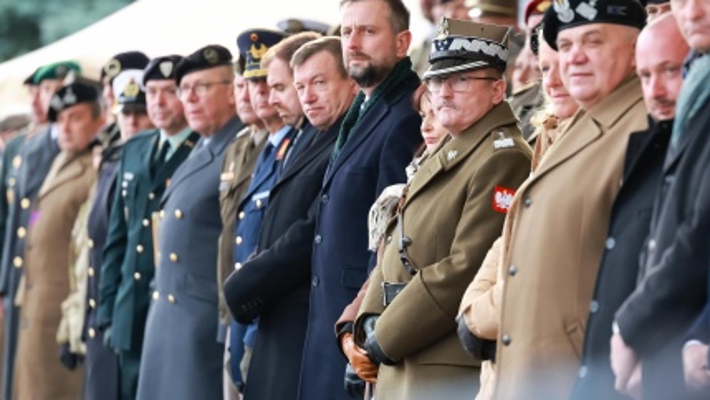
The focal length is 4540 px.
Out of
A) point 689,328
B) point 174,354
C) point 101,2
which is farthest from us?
point 101,2

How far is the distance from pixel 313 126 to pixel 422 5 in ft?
31.1

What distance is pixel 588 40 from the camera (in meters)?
13.1

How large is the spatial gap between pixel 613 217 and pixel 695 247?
1414 millimetres

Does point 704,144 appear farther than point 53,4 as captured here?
No

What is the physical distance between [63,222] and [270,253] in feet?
23.2

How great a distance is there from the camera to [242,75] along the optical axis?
1927 centimetres

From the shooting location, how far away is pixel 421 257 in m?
14.9

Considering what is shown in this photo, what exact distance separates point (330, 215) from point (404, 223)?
1.54 m

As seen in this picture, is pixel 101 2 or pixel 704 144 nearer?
pixel 704 144

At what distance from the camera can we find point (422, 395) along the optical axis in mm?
14680

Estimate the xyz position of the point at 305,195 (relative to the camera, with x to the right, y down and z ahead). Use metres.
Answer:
(-0.19, -0.02, 17.36)

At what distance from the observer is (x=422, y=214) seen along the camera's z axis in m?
14.9

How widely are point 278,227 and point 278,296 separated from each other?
35cm

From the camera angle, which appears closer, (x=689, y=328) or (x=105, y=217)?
(x=689, y=328)

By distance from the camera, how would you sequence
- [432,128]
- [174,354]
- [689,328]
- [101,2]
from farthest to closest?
[101,2], [174,354], [432,128], [689,328]

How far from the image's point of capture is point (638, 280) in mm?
12023

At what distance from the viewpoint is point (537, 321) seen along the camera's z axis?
42.0 ft

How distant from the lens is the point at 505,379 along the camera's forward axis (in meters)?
13.0

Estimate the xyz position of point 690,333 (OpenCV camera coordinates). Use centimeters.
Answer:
(81, 32, 1098)

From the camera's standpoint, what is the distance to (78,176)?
24.1 meters

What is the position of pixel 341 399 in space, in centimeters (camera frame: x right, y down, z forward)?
(-5, 72, 1644)

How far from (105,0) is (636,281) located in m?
46.6
